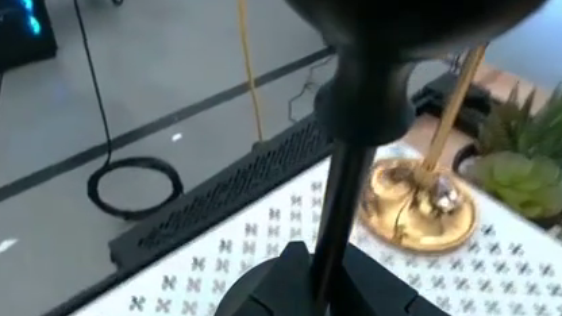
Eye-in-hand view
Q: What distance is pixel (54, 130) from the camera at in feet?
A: about 5.8 feet
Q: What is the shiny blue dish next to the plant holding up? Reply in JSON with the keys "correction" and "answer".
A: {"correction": "The shiny dish next to the plant is gold, not blue.", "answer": "A gold-coloured rod rises from it."}
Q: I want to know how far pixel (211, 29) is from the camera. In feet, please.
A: about 8.4 feet
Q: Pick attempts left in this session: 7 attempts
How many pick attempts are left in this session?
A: There are 7 attempts left in this session.
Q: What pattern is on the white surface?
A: It has rows of small, dark, cross-like marks.
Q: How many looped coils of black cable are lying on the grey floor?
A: There is one looped coil of black cable on the floor.
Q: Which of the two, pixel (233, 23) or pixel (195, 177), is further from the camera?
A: pixel (233, 23)
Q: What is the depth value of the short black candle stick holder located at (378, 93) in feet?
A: about 0.2 feet
